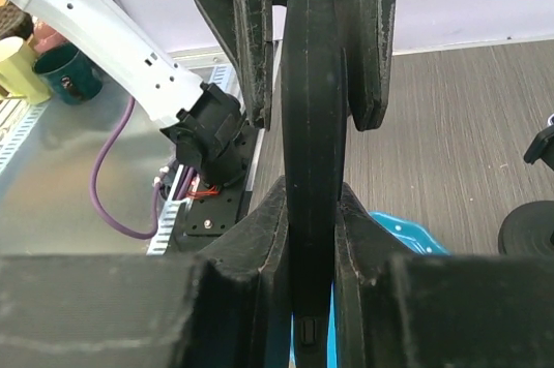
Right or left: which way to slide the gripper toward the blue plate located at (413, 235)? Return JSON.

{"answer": "right"}

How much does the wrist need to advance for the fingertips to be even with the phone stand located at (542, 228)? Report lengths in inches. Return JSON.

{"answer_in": 5.0}

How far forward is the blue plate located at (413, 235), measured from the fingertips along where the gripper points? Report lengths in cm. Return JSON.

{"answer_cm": 13.2}

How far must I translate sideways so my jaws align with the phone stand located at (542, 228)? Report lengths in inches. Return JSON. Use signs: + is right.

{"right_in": 9.5}

